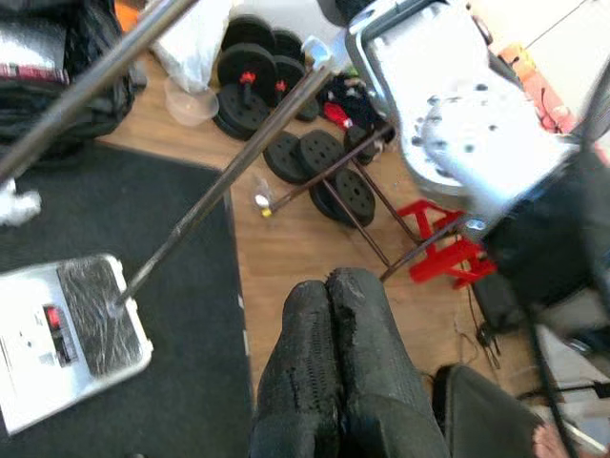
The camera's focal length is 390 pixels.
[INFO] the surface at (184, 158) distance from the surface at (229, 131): 186 mm.
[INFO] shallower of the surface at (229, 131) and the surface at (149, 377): The surface at (149, 377).
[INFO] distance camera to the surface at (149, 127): 1001 mm.
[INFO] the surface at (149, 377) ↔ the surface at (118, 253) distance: 265 mm.
